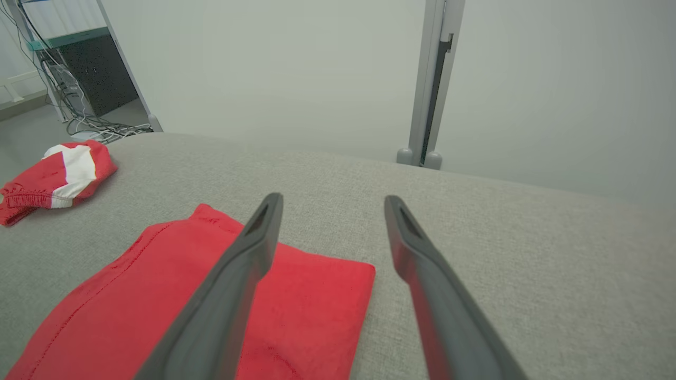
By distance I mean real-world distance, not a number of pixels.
Q: What's the as-the-crow-flies distance from the point at (491, 171) to the point at (139, 113)?
A: About 202.8 centimetres, straight-line.
Q: How far apart are the point at (521, 199) and the point at (211, 240) in real space, point to point?
A: It's about 34.6 centimetres.
Q: Distance from the point at (233, 342) to the point at (578, 22)?
A: Roughly 61.4 centimetres.
Q: Find the depth of the point at (578, 22).
A: About 39.3 centimetres from the camera.
